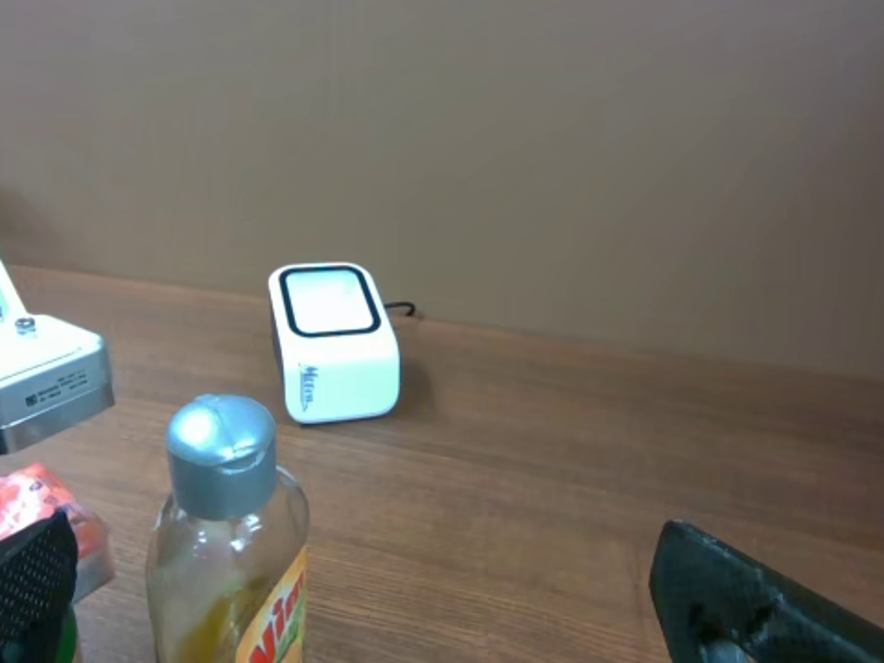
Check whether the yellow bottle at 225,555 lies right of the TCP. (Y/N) N.
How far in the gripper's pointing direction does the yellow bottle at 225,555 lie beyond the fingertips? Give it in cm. 5.9 centimeters.
